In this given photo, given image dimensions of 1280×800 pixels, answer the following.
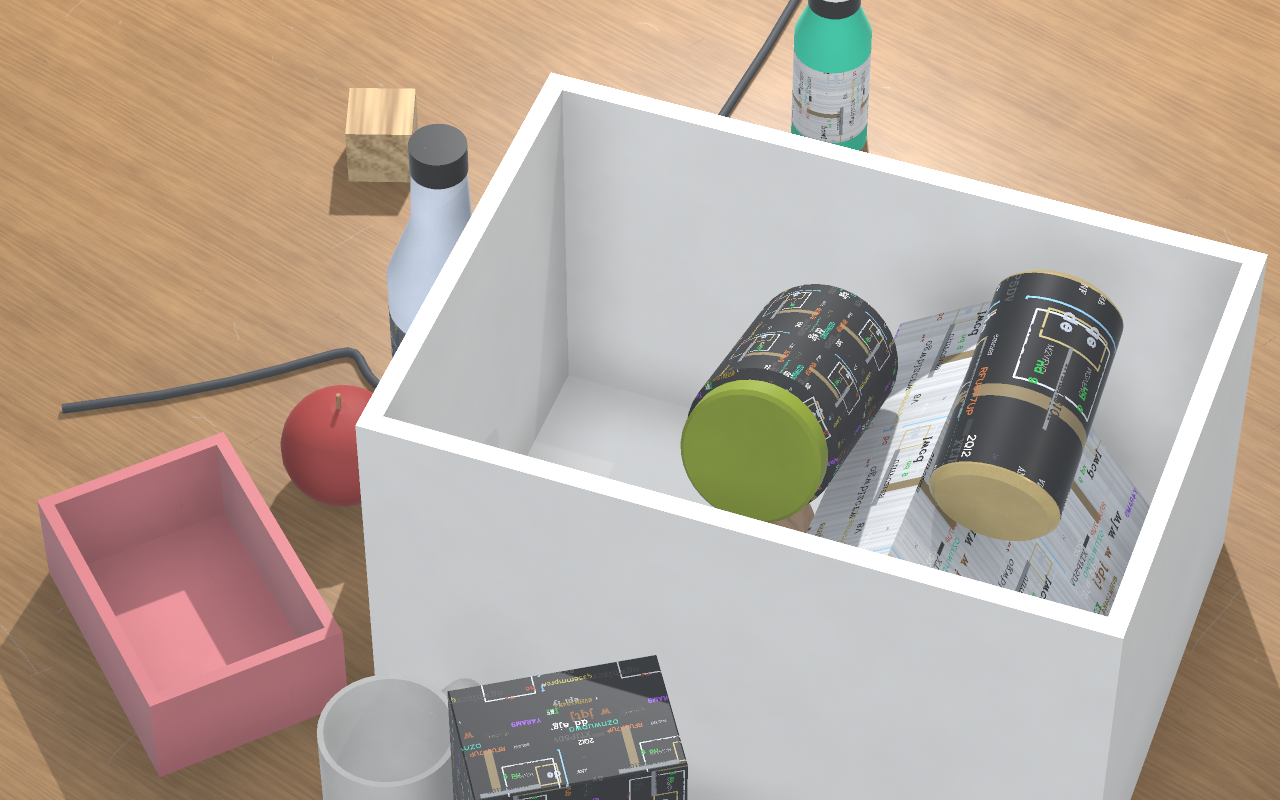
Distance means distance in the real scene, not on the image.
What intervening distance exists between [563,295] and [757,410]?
0.972 feet

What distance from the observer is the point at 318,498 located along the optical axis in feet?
7.467

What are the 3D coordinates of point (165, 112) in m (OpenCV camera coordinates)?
(-0.278, -0.168, 2.503)

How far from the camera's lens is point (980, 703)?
6.644ft

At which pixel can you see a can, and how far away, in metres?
(1026,405), 2.059 metres

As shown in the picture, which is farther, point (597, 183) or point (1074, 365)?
point (597, 183)

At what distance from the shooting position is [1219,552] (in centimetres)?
227.2

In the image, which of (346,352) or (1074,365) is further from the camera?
(346,352)

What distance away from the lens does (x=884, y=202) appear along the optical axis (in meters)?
2.173

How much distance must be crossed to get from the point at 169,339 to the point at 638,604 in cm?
43.2

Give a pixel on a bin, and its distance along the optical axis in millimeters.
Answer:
(193, 603), 2250 millimeters

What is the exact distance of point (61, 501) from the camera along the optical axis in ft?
7.300

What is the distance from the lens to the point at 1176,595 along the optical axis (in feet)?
6.966

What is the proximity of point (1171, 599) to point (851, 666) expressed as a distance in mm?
176

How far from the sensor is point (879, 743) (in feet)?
6.808

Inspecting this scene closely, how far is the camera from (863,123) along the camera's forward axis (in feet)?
8.092

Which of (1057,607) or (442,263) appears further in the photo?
(442,263)

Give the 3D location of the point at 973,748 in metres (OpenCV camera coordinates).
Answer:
(0.160, 0.167, 2.052)

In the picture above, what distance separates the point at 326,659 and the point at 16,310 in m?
0.344
